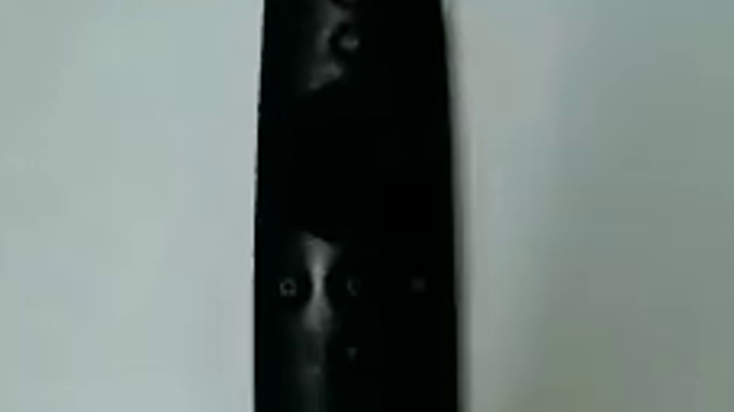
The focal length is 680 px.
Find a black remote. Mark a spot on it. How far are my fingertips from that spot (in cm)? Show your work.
Where the fingertips would meet: pixel (355, 394), depth: about 12.4 cm
Black remote: pixel (358, 407), depth: about 10.7 cm
Forward = object depth - fingertip depth = 10.7 - 12.4 = -1.7 cm
Right of the fingertips: about 0.1 cm
Down from the fingertips: about -0.5 cm
Total distance = sqrt(forward^2 + right^2 + down^2) = sqrt((-1.7)^2 + 0.1^2 + (-0.5)^2) = 1.8 cm
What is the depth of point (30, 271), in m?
0.138
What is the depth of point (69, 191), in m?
0.143
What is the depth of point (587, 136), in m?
0.142
